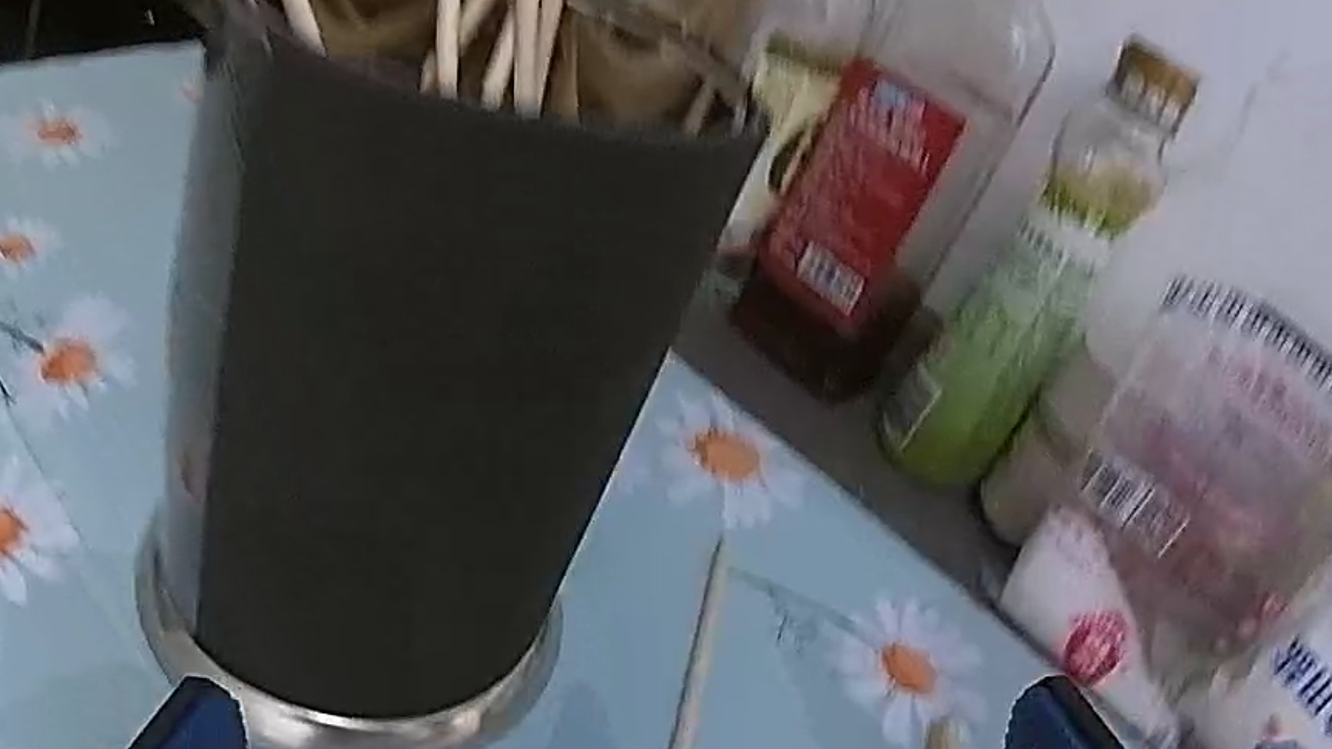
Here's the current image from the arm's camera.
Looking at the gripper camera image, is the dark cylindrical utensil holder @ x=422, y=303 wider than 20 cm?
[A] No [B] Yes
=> [A]
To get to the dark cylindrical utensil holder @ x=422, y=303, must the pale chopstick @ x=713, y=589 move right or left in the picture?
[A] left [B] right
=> [A]
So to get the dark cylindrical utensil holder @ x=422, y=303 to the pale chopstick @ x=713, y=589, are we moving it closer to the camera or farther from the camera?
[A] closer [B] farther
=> [B]
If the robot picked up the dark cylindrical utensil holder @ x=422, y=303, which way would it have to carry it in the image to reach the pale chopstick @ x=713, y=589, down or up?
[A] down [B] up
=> [A]
